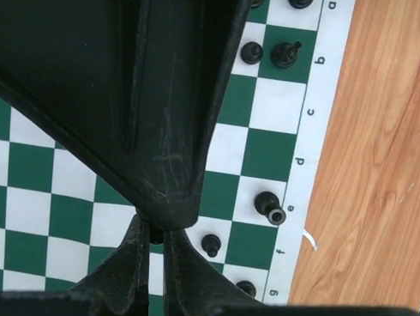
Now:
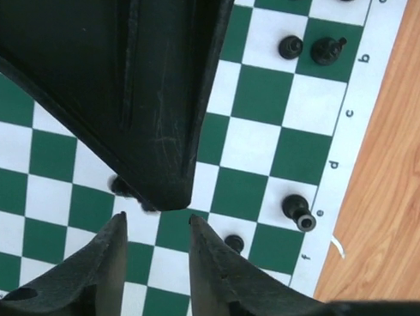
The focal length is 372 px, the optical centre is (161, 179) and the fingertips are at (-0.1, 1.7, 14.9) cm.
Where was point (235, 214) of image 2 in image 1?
[210, 214]
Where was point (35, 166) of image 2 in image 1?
[13, 178]
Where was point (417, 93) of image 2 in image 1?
[371, 90]
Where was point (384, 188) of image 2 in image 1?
[348, 181]
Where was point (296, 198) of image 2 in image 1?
[266, 195]
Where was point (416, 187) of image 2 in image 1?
[377, 178]
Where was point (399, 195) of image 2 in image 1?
[362, 186]
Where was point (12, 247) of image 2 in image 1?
out of view
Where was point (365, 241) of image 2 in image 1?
[335, 232]
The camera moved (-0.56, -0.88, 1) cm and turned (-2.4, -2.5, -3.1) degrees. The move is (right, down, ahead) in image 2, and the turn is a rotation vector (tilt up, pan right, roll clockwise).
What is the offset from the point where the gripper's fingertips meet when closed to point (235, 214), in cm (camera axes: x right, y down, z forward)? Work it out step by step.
Match in image 1: (210, 214)
Lens distortion: small
Without the rotation = (210, 214) rotated by (2.4, 2.5, 3.1) degrees = (225, 202)
Parallax in y = 202 - 214 = -12 px
Pixels from centre = 202 - 179 = 23 px
Depth = (focal length * move down - pixels from centre * move ahead) / parallax = (372 * (-0.88) - 23 * 1) / (-12) = (-327.36 - 23) / (-12) = -350.36 / (-12) = 29.2 cm
Right of the camera = (x - centre x) * depth / focal length = (235 - 161) * 29.2 / 372 = 5.8 cm
Down from the camera = (y - centre y) * depth / focal length = (214 - 179) * 29.2 / 372 = 2.7 cm
Offset = (right, down, depth) - fingertips = (5.8, 2.7, 29.2) - (-0.1, 1.7, 14.9) = (5.9, 1.0, 14.3) cm
Between the fingers? no
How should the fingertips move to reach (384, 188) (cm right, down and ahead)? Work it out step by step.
Match in image 1: (348, 181)
Lens distortion: small
Without the rotation = (348, 181) rotated by (2.4, 2.5, 3.1) degrees = (369, 176)
Parallax in x = 369 - 384 = -15 px
Pixels from centre = 369 - 161 = 208 px
Depth = (focal length * move right - pixels from centre * move ahead) / parallax = (372 * (-0.56) - 208 * 1) / (-15) = (-208.32 - 208) / (-15) = -416.32 / (-15) = 27.8 cm
Right of the camera ~ 16.9 cm
Down from the camera ~ 0.7 cm
Offset = (right, down, depth) - fingertips = (16.9, 0.7, 27.8) - (-0.1, 1.7, 14.9) = (17.0, -1.0, 12.9) cm
Between the fingers? no
